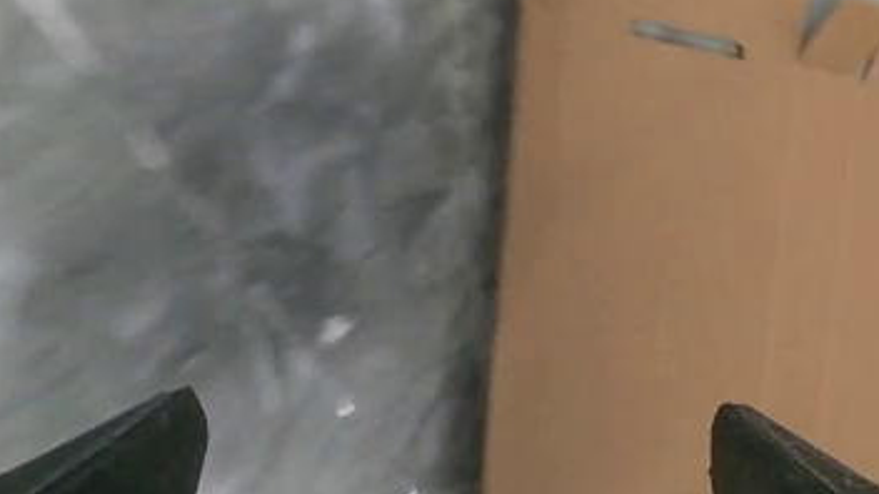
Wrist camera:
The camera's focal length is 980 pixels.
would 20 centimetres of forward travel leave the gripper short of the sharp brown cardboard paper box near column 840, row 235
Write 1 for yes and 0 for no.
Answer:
0
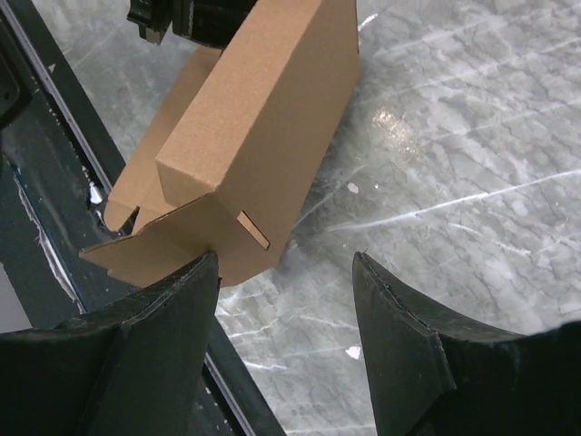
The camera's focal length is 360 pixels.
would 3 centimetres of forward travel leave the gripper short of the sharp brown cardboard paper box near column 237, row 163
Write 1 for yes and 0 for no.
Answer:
0
